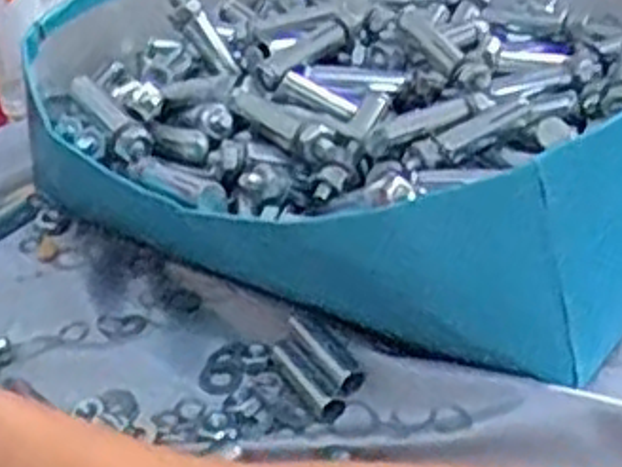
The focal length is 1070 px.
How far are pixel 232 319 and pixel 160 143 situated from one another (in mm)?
81

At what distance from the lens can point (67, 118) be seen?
428 millimetres

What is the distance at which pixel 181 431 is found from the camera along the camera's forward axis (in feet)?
1.277

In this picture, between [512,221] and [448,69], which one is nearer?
[512,221]

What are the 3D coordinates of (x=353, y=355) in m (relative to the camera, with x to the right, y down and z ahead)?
(0.016, 0.046, 0.406)

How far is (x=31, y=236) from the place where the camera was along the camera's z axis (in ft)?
1.641

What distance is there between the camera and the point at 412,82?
42.7 cm

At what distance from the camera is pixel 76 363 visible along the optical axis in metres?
0.428

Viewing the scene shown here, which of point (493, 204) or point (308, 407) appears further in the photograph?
point (308, 407)

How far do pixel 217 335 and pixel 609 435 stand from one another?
0.527ft

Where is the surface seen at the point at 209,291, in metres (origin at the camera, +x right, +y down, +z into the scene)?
(-0.043, 0.024, 0.453)

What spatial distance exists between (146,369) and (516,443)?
14.6 cm

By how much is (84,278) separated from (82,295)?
0.012m

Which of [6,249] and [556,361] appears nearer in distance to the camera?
[556,361]

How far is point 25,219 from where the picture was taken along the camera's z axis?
0.509m

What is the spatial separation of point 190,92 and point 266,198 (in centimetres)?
7.1

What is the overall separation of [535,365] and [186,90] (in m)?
0.172

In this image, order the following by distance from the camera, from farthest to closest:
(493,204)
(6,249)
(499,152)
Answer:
(6,249), (499,152), (493,204)

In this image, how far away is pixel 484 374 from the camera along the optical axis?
38.6 centimetres

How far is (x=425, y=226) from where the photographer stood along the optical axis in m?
0.356

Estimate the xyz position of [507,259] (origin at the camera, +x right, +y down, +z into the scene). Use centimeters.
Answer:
(6.7, 0.9, 36.1)

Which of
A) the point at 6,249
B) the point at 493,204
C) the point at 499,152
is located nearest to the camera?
the point at 493,204

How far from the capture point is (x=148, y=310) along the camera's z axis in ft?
1.478
